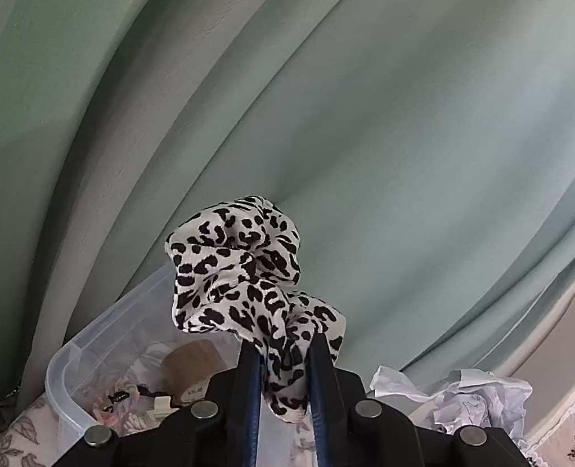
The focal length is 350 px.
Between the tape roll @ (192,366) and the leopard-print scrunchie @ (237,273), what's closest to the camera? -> leopard-print scrunchie
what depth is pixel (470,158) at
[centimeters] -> 36.3
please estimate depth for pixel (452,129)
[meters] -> 0.351
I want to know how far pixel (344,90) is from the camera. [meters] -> 0.382
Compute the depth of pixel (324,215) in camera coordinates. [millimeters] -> 426
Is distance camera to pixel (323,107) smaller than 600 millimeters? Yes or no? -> yes
